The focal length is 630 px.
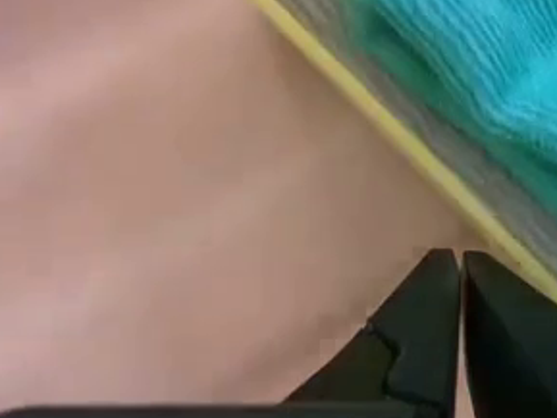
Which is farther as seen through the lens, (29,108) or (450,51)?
(29,108)

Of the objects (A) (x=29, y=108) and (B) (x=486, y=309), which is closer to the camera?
(B) (x=486, y=309)

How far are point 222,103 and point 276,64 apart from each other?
1.5 centimetres

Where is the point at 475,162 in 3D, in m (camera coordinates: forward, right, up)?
(0.133, 0.044, 0.010)

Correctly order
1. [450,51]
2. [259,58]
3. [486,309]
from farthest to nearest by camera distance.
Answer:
[259,58], [450,51], [486,309]

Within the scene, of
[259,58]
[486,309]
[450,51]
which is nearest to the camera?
[486,309]

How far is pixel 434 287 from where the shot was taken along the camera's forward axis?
8.6 cm

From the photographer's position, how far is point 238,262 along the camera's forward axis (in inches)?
5.75

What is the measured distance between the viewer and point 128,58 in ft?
0.471

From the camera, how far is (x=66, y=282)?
0.148 m

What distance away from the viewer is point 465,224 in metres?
0.142

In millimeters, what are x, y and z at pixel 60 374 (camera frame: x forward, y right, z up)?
(150, -46, -36)

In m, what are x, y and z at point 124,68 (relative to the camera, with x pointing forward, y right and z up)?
(0.144, -0.033, 0.031)

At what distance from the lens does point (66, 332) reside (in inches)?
5.87

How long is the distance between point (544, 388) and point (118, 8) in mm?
120

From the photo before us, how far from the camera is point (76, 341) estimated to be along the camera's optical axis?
0.149 metres

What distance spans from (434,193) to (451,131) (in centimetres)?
1.6

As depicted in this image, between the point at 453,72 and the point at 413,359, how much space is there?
69 mm

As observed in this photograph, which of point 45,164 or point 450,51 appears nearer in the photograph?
point 450,51

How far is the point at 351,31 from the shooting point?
13.4 cm

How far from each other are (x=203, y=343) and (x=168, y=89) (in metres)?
0.057

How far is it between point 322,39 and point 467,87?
38 millimetres

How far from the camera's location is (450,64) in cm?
11.6
